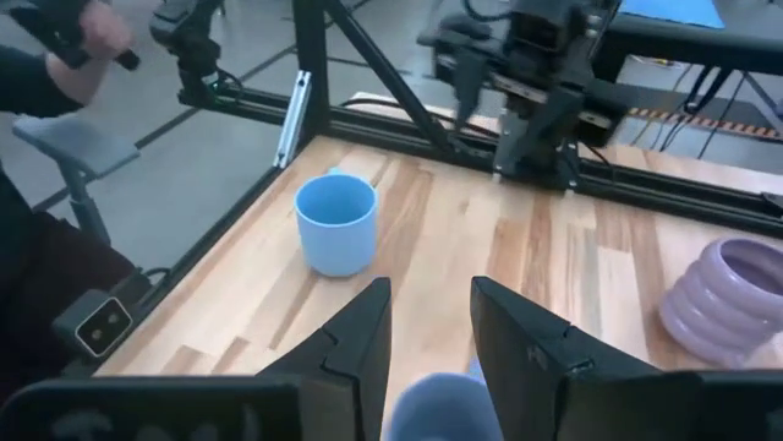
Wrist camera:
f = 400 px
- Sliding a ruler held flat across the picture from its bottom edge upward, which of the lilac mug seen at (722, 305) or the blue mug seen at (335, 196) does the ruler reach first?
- The lilac mug
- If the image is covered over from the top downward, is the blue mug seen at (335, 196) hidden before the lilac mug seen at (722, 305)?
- Yes
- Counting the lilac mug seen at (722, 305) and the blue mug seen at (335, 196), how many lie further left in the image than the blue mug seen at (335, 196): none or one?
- None
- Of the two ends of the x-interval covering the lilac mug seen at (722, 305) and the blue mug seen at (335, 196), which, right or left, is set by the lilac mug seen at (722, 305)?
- Right
